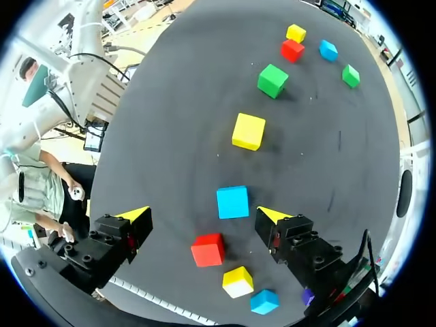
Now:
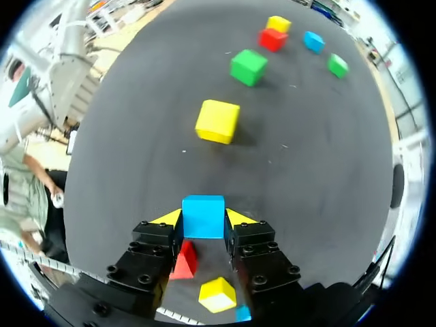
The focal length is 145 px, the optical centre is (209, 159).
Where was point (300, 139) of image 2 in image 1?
[315, 147]
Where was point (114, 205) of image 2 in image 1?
[148, 203]
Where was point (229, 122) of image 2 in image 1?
[258, 134]
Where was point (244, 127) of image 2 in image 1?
[268, 135]
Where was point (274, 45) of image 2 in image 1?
[293, 57]
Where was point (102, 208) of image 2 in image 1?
[136, 205]
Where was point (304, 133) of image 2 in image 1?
[319, 142]
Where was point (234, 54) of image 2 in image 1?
[258, 66]
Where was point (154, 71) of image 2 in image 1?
[184, 79]
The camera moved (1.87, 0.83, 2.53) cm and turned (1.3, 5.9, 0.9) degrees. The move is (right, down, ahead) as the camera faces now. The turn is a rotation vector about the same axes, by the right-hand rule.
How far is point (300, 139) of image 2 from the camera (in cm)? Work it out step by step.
Same point in image 1: (315, 147)
Lens distortion: too large to triangulate
Depth ≈ 14.0 cm
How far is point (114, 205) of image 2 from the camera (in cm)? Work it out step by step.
Same point in image 1: (148, 203)
Lens distortion: too large to triangulate
Depth ≈ 14.7 cm
